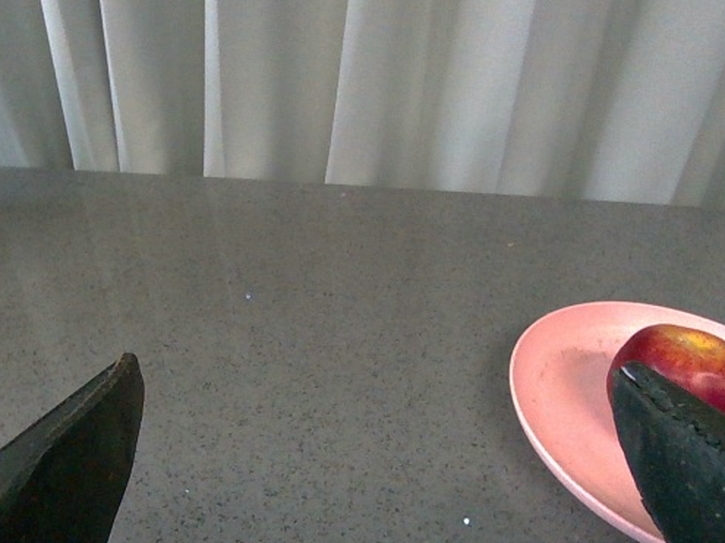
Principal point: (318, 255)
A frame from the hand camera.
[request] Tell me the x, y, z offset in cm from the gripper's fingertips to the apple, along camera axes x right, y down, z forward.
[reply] (22.0, 4.2, 24.8)
